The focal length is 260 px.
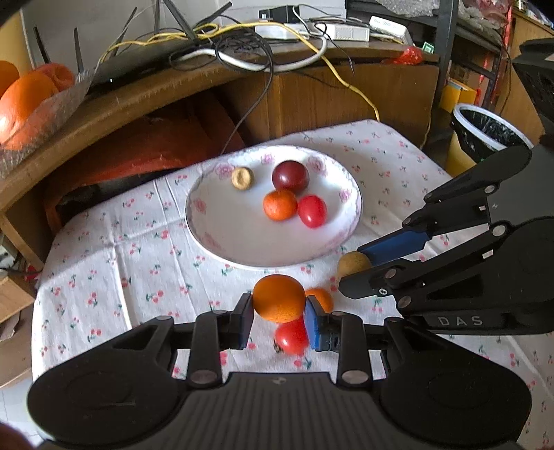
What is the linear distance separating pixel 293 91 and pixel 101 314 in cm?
36.6

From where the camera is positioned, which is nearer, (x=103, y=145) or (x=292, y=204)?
(x=292, y=204)

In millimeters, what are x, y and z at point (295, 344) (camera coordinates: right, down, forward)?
(12, 76, 177)

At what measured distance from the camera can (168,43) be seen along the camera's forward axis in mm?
304

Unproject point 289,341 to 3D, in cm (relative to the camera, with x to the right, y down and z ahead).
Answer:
(0.8, 7.4, 17.8)

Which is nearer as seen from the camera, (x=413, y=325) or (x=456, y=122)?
(x=413, y=325)

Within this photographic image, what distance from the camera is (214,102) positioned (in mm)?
460

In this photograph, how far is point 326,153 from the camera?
0.349 metres

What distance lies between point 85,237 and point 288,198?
0.268m

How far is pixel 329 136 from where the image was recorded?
0.367 meters

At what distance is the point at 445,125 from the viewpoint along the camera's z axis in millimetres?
685

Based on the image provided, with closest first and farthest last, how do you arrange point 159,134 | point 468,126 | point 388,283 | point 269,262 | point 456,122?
point 388,283, point 269,262, point 159,134, point 468,126, point 456,122

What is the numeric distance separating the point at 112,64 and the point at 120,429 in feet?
1.481

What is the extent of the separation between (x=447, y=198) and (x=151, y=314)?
25.9 centimetres

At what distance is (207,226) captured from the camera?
257 millimetres

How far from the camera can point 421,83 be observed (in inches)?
16.59

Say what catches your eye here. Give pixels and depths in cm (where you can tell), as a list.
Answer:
- small orange [320, 297]
- black liner [484, 131]
- tan fruit [242, 177]: 29.2 cm
- dark plum [290, 176]: 27.1 cm
- red tomato [312, 211]: 24.9 cm
- white cherry-print cloth [121, 249]: 25.9 cm

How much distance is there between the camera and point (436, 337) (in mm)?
76
